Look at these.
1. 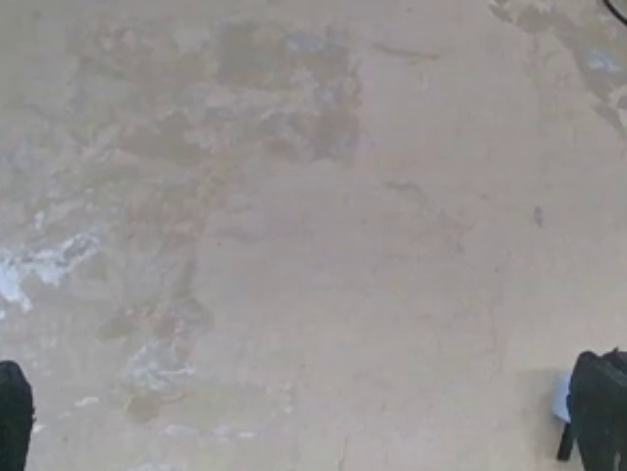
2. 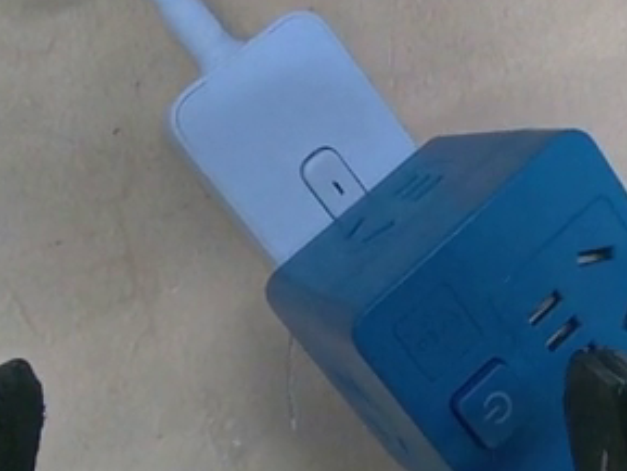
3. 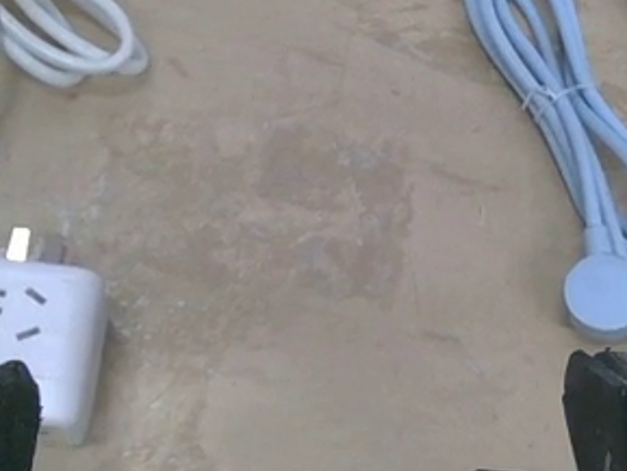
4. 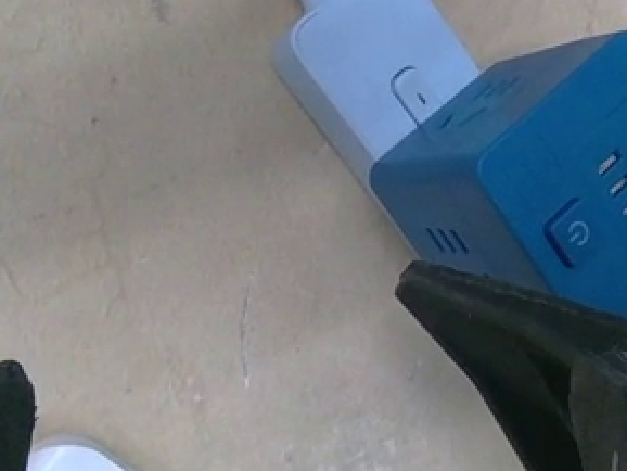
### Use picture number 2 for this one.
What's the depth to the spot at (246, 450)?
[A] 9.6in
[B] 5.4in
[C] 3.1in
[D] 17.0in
A

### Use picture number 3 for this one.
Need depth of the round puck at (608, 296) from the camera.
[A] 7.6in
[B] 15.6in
B

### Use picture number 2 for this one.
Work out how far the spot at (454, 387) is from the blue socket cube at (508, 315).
0.6in.

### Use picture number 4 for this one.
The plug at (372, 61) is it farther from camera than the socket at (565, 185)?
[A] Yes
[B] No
A

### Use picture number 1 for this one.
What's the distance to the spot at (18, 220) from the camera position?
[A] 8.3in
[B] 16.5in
B

